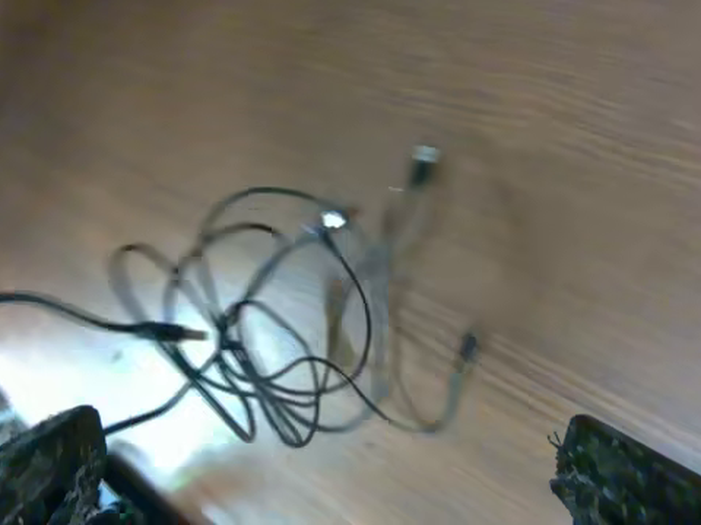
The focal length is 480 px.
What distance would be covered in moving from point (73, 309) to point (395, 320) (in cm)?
46.6

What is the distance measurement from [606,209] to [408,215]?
136 millimetres

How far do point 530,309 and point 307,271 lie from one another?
0.620 ft

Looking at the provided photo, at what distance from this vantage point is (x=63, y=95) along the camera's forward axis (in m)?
0.613

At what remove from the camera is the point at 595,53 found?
0.997ft

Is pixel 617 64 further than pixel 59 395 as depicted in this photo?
No

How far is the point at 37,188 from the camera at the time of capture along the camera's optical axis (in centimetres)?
65.5

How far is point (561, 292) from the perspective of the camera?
0.318m

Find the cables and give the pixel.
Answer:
(284, 328)

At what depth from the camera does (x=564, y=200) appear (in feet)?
1.036

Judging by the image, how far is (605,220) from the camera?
304 millimetres

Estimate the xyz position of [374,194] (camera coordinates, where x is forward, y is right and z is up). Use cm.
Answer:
(38.7, 2.0, 5.5)

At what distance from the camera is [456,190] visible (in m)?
0.352

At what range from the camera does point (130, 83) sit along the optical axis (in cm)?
54.1

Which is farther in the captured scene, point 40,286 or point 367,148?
point 40,286

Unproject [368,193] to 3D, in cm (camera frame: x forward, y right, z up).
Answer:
(38.9, 1.5, 5.7)

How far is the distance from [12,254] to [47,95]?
246 mm

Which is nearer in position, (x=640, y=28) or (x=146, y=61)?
(x=640, y=28)
